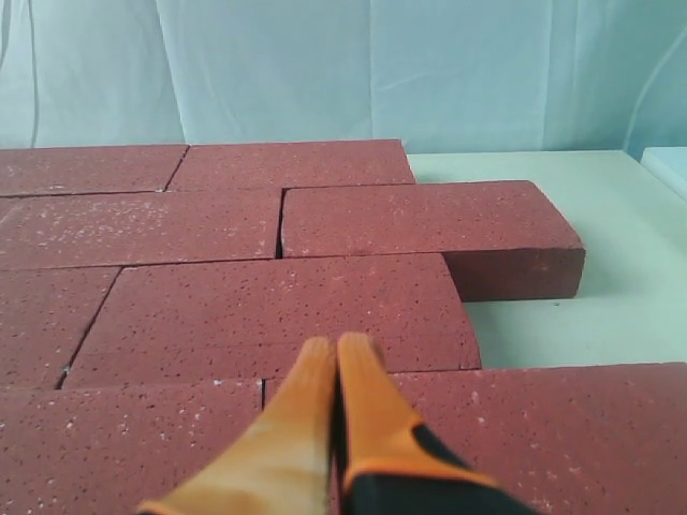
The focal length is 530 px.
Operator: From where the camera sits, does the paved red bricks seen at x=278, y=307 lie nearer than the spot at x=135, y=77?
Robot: yes
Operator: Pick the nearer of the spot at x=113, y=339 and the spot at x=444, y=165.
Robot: Closer: the spot at x=113, y=339
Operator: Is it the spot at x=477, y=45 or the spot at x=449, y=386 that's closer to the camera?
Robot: Closer: the spot at x=449, y=386
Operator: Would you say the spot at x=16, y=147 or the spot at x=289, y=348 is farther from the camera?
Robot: The spot at x=16, y=147.
